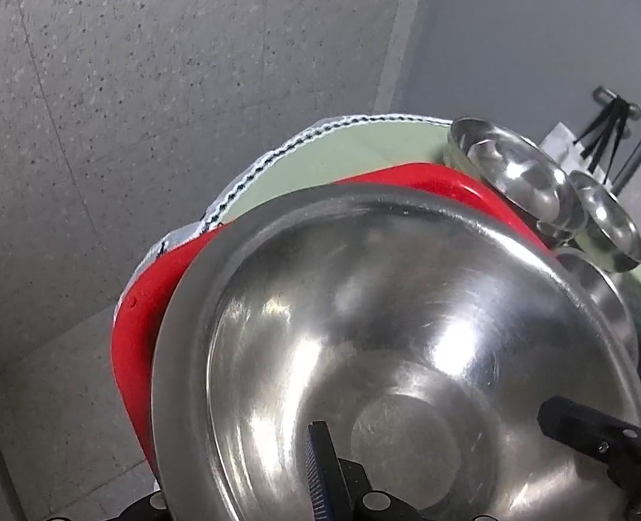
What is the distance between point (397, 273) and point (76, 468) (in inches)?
43.23

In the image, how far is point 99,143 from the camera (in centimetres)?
64.3

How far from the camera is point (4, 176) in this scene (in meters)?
0.51

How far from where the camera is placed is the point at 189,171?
0.88 m

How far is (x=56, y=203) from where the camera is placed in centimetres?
65.4

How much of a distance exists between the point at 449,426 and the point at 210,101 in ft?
2.68

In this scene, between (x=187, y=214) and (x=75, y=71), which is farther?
(x=187, y=214)

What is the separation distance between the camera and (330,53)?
88.3cm

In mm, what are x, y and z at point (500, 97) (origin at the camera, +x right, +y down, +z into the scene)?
(526, -480, 888)

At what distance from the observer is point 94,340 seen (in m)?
1.00

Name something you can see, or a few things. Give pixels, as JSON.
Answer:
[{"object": "large steel bowl", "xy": [385, 386]}, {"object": "red tray", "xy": [132, 351]}]

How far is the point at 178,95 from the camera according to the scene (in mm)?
703

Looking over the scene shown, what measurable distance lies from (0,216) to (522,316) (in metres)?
0.88

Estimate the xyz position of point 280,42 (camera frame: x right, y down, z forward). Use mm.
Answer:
(-75, -529, 766)

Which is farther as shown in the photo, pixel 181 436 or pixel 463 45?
pixel 463 45

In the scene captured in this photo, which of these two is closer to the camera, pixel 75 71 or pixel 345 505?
pixel 345 505

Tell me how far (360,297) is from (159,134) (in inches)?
29.38

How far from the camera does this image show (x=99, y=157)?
668 mm
